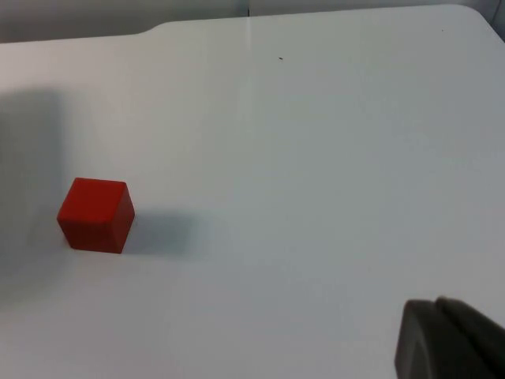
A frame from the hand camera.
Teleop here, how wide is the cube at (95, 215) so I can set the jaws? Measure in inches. 2.8 inches
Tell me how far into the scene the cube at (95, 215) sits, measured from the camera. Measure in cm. 42.0 centimetres
